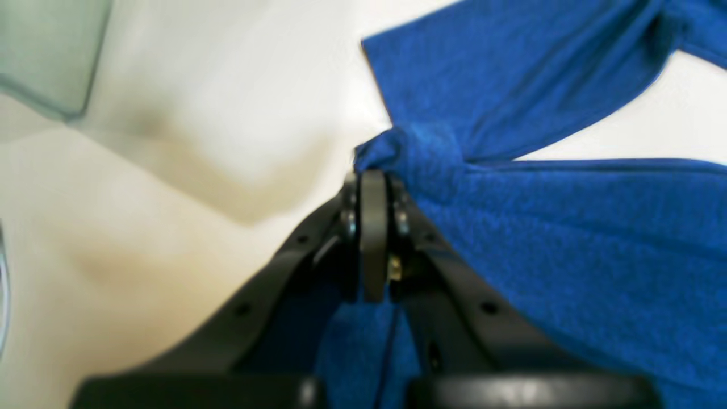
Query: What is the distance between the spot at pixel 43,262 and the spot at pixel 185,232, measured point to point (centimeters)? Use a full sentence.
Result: The spot at pixel 43,262 and the spot at pixel 185,232 are 10.8 cm apart.
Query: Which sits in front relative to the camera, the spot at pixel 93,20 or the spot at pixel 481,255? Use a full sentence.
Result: Looking at the spot at pixel 93,20 and the spot at pixel 481,255, the camera sits closer to the spot at pixel 481,255.
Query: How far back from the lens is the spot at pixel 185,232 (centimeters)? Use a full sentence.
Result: The spot at pixel 185,232 has a depth from the camera of 19.2 cm.
